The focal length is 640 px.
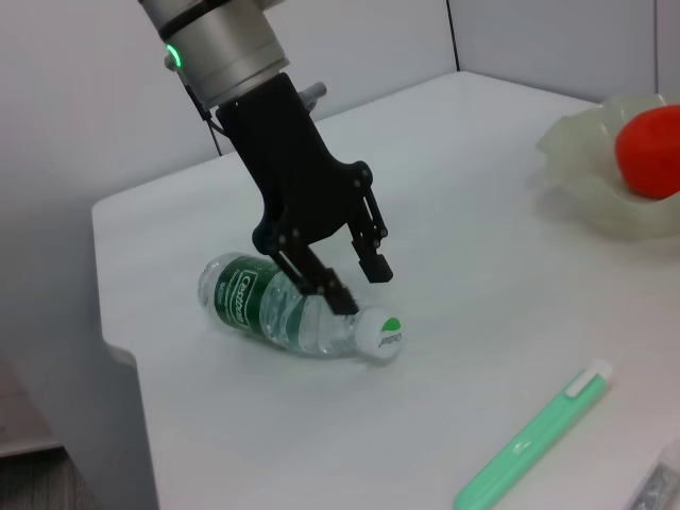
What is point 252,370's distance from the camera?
47.8 cm

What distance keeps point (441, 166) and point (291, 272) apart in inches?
14.47

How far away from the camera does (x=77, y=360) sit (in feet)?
3.30

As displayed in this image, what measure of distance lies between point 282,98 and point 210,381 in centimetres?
22.2

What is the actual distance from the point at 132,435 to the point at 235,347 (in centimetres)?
68.3

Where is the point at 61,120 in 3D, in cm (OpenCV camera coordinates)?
(-38.1, -18.1, 86.6)

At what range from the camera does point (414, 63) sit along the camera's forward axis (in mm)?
1019

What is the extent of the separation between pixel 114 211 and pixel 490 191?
495 millimetres

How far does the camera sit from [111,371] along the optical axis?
40.53 inches

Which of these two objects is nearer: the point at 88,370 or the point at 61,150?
the point at 61,150

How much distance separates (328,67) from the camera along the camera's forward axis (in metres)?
0.97

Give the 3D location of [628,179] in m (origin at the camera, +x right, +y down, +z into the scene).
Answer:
(0.237, -0.065, 0.547)

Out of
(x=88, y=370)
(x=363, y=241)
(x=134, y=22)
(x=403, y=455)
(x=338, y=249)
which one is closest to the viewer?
(x=403, y=455)

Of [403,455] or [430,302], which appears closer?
[403,455]

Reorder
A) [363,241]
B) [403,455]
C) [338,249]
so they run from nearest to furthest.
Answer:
[403,455]
[363,241]
[338,249]

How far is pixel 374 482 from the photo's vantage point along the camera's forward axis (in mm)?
360

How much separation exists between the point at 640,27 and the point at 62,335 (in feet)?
2.87

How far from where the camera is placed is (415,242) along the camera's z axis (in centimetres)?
58.6

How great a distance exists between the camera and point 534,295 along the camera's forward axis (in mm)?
473

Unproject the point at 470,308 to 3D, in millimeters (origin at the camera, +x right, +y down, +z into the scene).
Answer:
(92, 39, 479)

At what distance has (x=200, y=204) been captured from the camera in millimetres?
800

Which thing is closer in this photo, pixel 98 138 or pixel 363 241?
pixel 363 241

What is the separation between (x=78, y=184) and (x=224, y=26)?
62.9 centimetres
